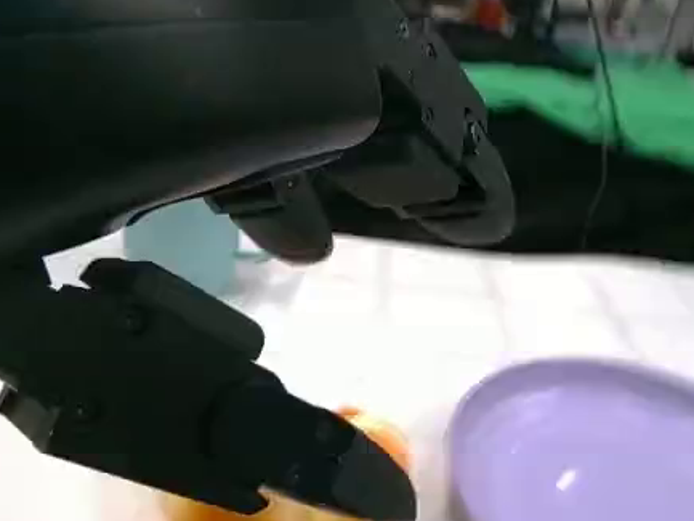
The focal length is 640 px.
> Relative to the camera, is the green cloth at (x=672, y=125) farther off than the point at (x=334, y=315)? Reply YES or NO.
YES
